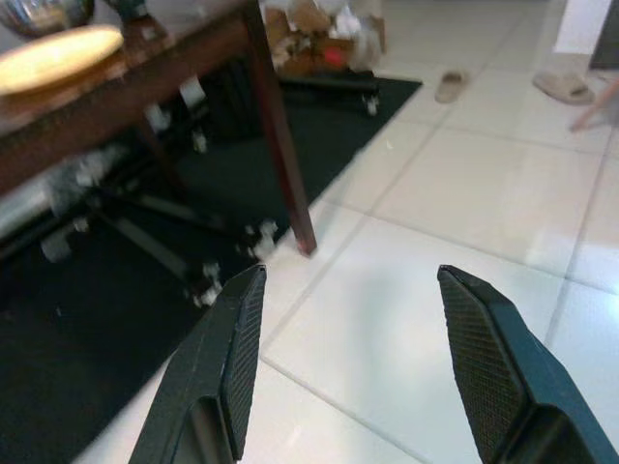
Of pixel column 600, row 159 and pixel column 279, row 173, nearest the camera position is pixel column 279, row 173.
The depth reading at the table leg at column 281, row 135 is 34.1 inches.
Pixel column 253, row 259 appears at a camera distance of 44.3 inches.
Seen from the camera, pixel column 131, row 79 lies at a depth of 21.0 inches.
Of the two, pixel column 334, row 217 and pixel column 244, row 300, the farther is pixel column 334, row 217.
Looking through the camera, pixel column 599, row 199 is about 42.3 inches away.
